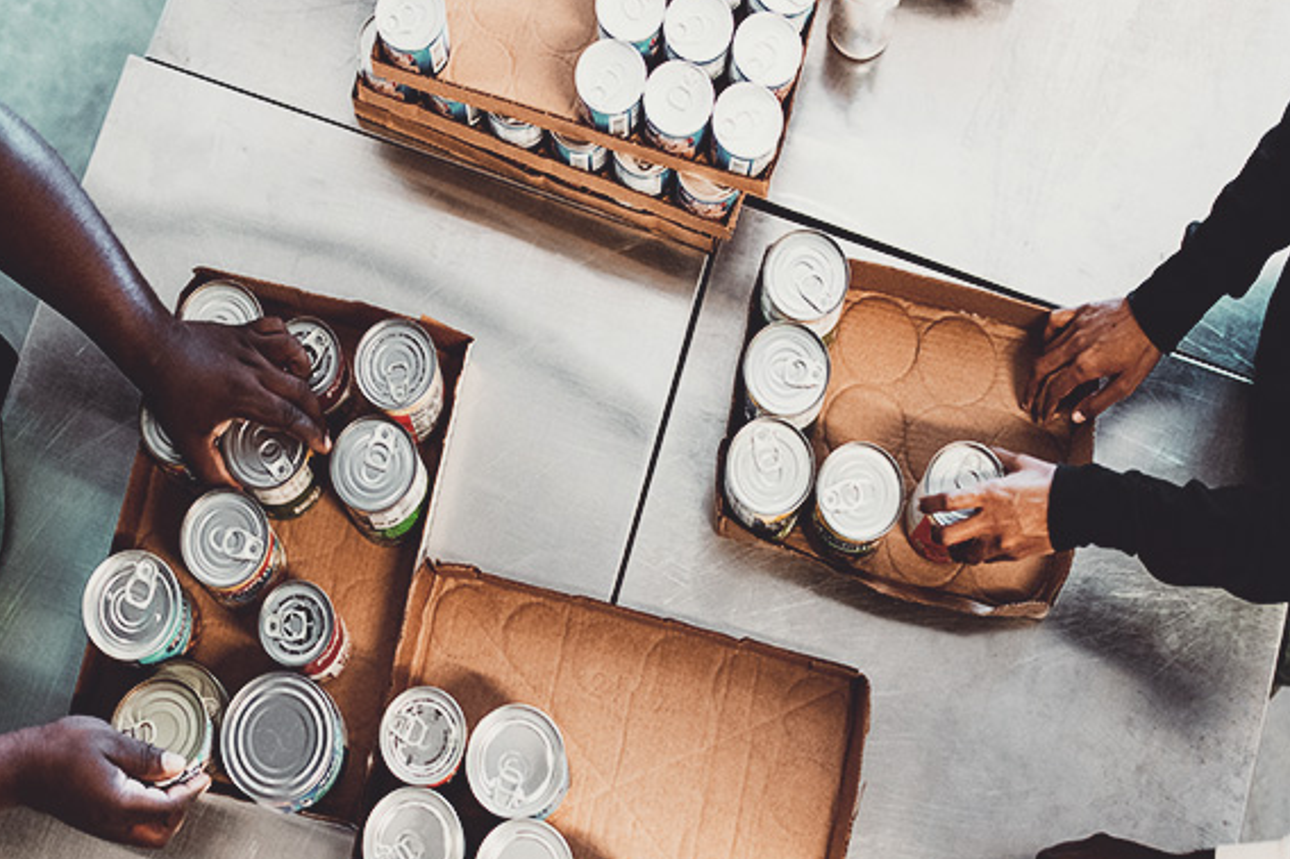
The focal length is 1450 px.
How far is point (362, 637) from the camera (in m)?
1.065
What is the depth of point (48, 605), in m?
1.100
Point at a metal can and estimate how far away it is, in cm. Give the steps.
Position in the image: (282, 741)
Edges: (269, 676), (298, 812)
Span in the image = √((298 - 269)² + (812 - 676)²) = 139 px
True span ≈ 9.3 cm
Distance from the camera = focal length × true span / span in the image = 1450 × 9.3 / 139 = 97.0 cm
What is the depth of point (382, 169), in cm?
117.6
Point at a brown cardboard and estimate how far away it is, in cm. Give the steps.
Position in the image: (305, 548)
Edges: (223, 789), (364, 307)
Span in the image = √((364 - 223)² + (789 - 307)²) = 502 px
True span ≈ 36.8 cm
Distance from the camera = focal length × true span / span in the image = 1450 × 36.8 / 502 = 106.3 cm
